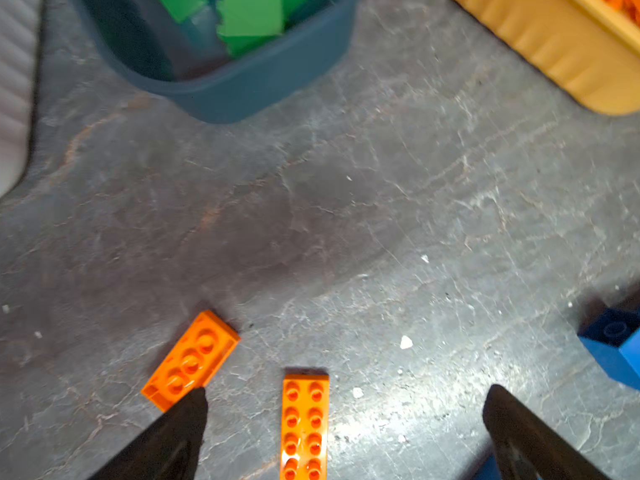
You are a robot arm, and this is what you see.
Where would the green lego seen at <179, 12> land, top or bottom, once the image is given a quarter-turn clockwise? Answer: top
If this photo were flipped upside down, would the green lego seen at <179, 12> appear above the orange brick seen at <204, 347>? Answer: no
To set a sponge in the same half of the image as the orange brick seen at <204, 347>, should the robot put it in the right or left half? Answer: left
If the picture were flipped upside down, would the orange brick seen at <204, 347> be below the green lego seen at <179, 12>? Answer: no
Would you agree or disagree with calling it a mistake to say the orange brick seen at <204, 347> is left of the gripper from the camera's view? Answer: disagree
